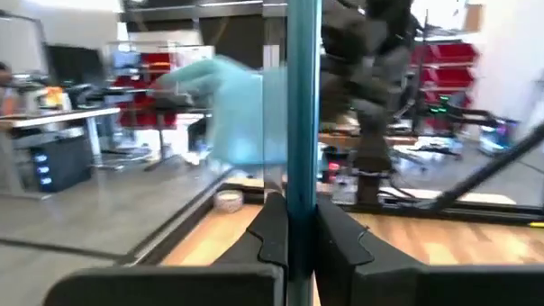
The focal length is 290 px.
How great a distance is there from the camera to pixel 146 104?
3768 mm

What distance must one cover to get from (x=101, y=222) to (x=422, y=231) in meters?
2.455

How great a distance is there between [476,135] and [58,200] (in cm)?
484.1

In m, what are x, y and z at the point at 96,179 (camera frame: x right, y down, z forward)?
(-2.038, 0.311, 3.379)

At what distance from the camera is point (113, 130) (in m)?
3.897

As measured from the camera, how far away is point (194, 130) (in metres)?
3.588

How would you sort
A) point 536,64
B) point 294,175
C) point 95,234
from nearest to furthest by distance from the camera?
point 294,175 < point 95,234 < point 536,64

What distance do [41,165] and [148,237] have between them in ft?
5.571

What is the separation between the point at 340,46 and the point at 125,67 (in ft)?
13.710

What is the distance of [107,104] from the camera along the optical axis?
3.724 m

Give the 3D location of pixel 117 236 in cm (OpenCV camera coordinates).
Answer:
(-113.1, 61.1, 211.7)

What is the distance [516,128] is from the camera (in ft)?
11.527

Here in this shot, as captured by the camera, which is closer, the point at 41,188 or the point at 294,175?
the point at 294,175

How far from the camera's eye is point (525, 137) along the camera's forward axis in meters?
0.578

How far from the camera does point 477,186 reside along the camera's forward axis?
24.16 inches

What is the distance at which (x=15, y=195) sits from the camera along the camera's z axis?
2.943 m

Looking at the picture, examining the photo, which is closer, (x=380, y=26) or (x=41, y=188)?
(x=380, y=26)

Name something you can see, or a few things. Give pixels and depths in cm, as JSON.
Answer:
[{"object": "tablet", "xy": [300, 112], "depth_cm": 8.3}]
